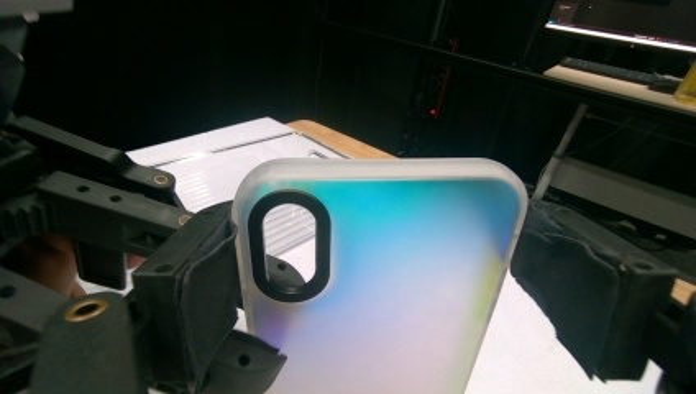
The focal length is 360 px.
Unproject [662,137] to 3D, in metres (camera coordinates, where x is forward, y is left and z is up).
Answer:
(1.391, -1.237, 0.234)

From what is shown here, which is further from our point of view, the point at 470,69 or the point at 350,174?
the point at 470,69

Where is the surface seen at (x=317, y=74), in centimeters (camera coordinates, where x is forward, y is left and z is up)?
(142.7, 11.9, 48.8)

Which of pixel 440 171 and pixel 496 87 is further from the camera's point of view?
pixel 496 87

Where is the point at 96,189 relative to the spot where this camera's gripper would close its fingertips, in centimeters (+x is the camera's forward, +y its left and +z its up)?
(0.4, 9.2, 0.9)

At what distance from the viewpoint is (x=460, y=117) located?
6.259 feet

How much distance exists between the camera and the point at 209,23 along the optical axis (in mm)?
968

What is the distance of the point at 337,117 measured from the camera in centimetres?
170.8

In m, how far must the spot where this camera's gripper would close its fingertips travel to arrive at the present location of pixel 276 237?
0.26

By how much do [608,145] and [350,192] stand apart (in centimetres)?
180.8

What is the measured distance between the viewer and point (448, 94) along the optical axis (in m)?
1.91

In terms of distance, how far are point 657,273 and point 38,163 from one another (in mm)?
167

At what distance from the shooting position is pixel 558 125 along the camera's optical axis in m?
1.56

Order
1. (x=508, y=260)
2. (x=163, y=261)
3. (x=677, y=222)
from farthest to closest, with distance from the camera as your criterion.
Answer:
(x=677, y=222) > (x=508, y=260) > (x=163, y=261)

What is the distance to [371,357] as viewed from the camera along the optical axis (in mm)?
98

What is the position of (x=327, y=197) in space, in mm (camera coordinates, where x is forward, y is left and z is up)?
(79, 4, 0)

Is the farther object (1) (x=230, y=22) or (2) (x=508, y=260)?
(1) (x=230, y=22)

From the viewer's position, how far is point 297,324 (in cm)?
9.2

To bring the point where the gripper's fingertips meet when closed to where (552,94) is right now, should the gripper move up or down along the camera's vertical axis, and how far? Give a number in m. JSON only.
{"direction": "up", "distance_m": 0.288}

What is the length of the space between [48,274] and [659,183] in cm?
191.7

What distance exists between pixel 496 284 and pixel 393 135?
170.8 cm

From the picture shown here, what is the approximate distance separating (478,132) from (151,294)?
6.481ft

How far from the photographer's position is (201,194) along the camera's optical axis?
37.8 centimetres

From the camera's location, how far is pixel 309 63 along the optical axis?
133.8cm

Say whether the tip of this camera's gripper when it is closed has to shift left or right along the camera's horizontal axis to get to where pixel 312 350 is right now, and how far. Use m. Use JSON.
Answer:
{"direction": "left", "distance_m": 0.018}

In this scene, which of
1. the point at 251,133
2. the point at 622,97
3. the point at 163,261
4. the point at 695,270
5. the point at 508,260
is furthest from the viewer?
the point at 695,270

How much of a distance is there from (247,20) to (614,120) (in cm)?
144.0
